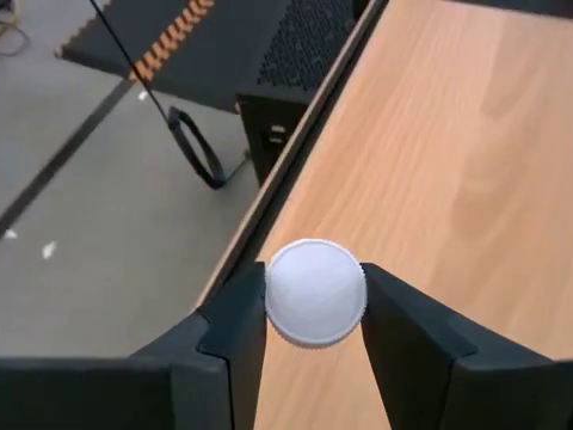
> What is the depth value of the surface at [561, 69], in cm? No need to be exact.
Approx. 27 centimeters.
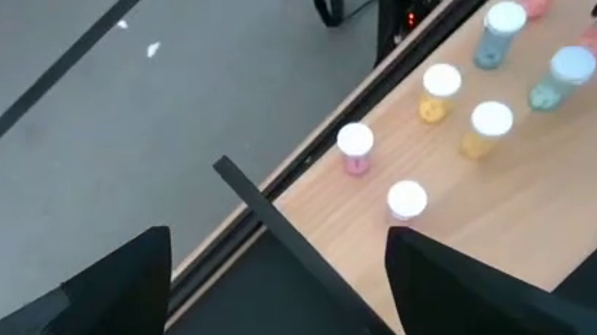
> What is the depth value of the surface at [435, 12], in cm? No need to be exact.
Approx. 49 centimeters.
